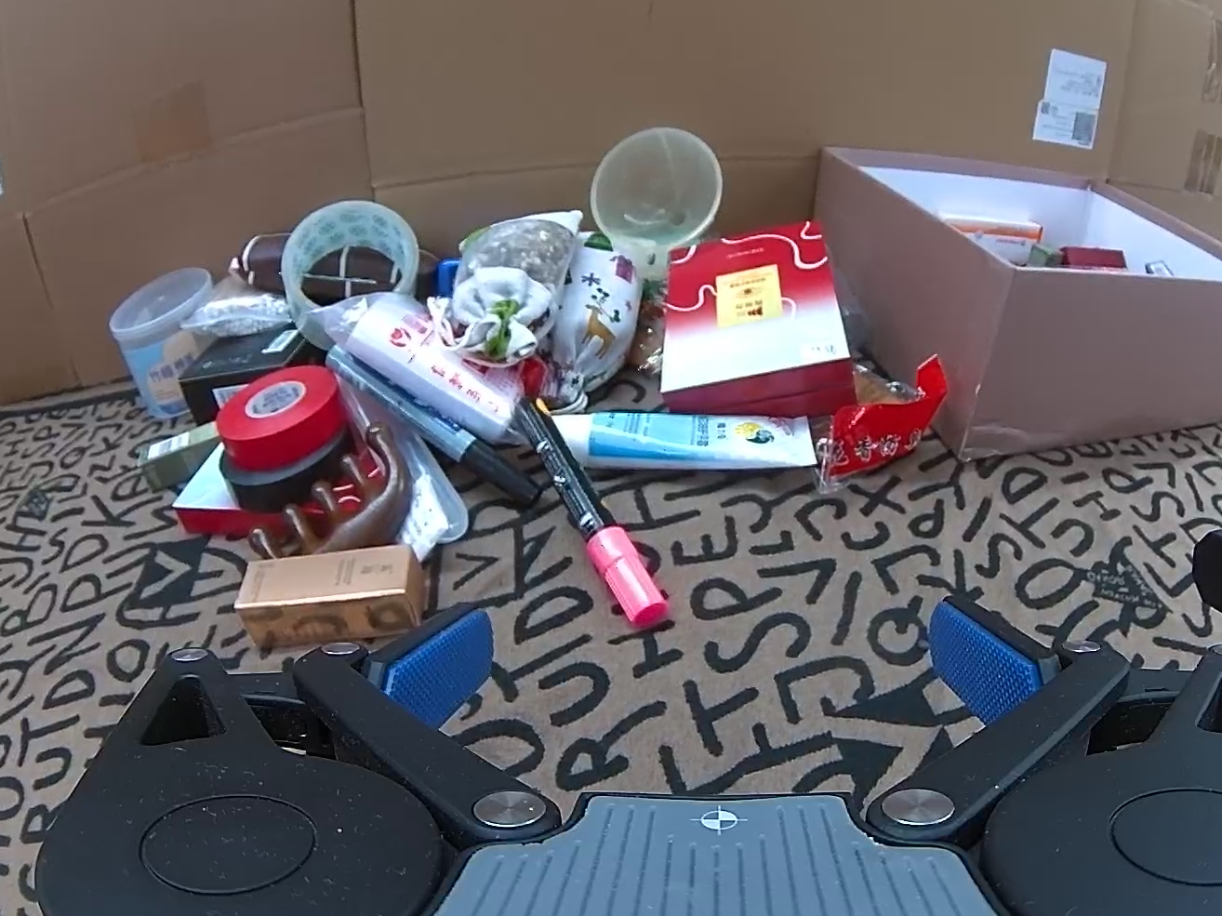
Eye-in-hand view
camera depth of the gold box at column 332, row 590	25 centimetres
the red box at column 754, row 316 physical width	10 centimetres
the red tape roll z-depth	31 centimetres
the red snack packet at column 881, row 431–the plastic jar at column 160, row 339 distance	49 centimetres
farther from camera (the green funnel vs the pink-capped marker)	The green funnel
